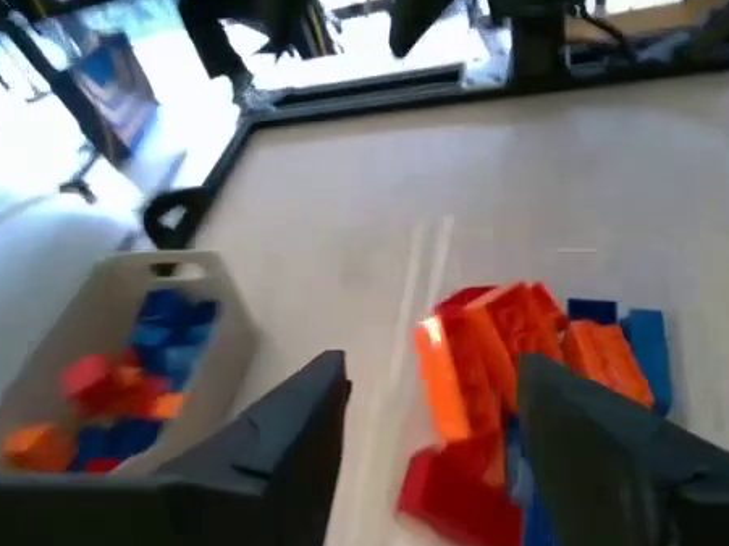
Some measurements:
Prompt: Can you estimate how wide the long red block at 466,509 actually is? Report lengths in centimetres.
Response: 3.1 centimetres, roughly.

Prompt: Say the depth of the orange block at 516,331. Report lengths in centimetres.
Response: Roughly 28.9 centimetres.

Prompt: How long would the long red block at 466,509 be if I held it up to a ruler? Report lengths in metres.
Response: It's 0.063 metres long.

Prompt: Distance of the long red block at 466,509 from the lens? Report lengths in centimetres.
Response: Around 24.6 centimetres.

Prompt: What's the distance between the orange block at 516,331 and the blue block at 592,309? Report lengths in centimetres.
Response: About 8.4 centimetres.

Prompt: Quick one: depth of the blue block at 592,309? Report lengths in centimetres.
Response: Estimated at 34.2 centimetres.

